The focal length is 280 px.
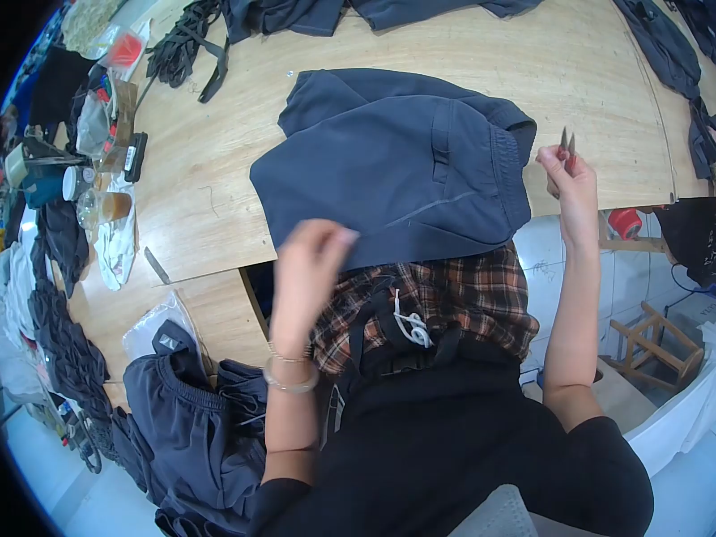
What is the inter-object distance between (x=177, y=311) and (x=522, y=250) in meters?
1.337

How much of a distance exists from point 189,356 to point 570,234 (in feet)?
2.399

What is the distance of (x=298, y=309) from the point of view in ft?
0.940

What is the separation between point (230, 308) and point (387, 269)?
0.320m

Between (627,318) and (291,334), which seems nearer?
(291,334)

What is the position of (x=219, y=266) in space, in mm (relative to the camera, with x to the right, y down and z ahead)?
(-246, -3, 444)

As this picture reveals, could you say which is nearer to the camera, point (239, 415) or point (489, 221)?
point (489, 221)

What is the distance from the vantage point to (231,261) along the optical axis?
43.8 centimetres

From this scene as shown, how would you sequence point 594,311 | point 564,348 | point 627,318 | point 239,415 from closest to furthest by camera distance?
1. point 594,311
2. point 564,348
3. point 239,415
4. point 627,318

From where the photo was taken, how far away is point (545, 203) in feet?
1.162

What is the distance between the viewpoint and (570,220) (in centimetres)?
23.5

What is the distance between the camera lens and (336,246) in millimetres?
315

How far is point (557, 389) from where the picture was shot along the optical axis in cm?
28.3

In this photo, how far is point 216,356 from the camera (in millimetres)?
545

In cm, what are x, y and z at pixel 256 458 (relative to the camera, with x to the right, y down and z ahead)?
(-17.2, 29.8, 33.9)

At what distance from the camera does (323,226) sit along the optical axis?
1.063ft

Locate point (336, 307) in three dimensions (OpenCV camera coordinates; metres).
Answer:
(-0.034, 0.062, 0.434)

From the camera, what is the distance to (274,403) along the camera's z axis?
0.315 meters

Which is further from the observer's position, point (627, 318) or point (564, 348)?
point (627, 318)

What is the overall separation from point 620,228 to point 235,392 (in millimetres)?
1004

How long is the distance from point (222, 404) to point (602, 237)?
142.9 centimetres

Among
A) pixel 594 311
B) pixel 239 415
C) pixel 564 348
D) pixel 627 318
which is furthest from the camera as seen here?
pixel 627 318

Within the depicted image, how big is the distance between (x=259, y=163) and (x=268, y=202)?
0.202ft
